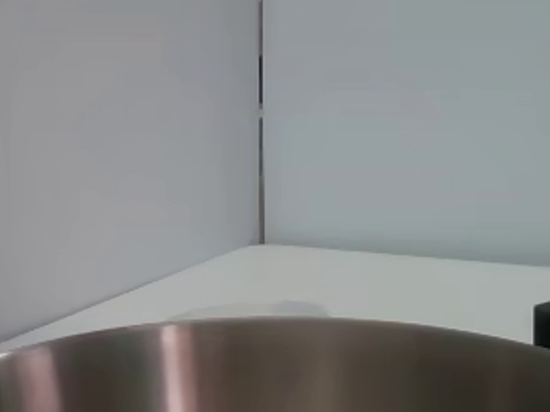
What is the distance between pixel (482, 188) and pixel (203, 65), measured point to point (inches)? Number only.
9.1
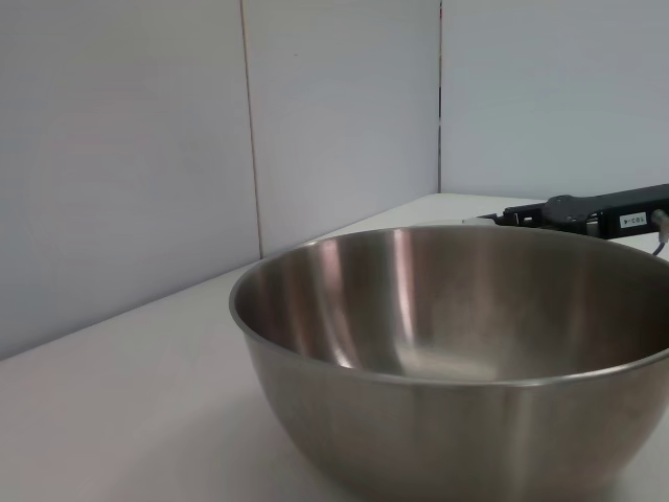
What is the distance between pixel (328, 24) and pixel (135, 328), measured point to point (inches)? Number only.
16.1
